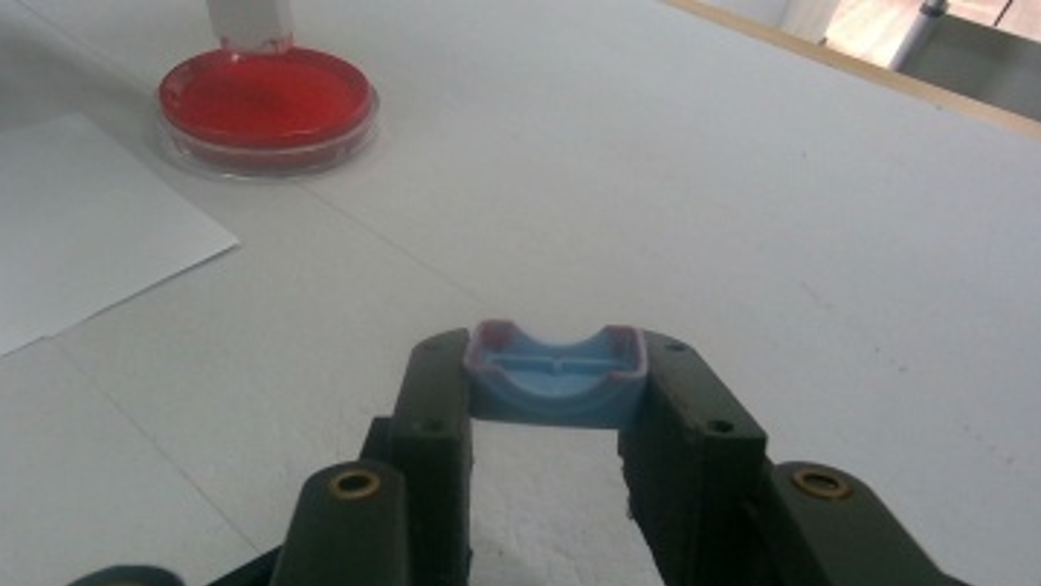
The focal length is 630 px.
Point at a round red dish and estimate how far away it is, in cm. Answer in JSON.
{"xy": [268, 111], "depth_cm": 22.7}
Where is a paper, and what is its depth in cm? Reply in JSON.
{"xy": [33, 224], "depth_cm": 18.9}
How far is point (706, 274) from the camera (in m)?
0.211
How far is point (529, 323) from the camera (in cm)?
18.5
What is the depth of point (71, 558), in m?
0.124
